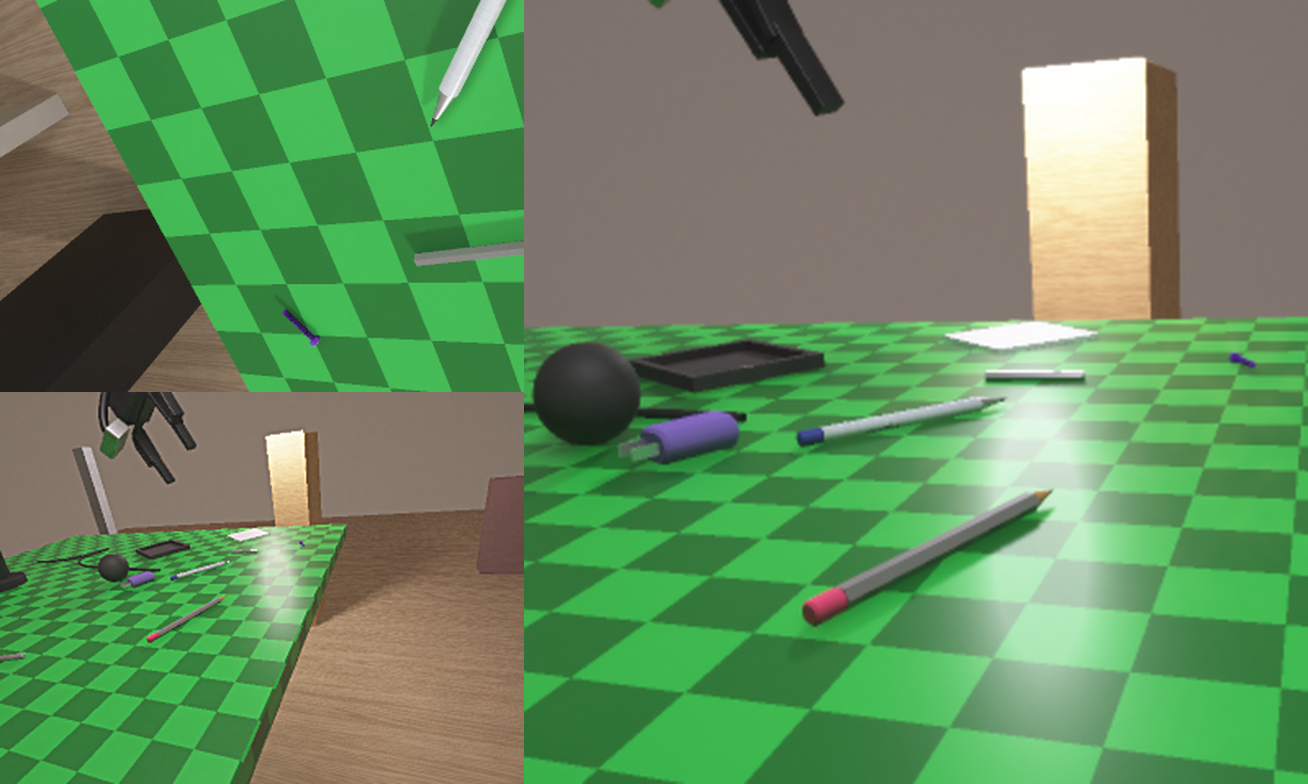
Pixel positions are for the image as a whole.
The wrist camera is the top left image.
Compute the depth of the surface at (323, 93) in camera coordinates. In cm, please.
28.8 cm
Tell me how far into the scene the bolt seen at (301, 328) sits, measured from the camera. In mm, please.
384 mm
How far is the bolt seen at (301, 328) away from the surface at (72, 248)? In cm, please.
151.8 cm
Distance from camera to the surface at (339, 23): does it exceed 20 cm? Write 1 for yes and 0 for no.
1
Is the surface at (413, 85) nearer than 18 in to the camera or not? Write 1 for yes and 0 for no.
1
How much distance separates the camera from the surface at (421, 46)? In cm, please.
25.2 cm
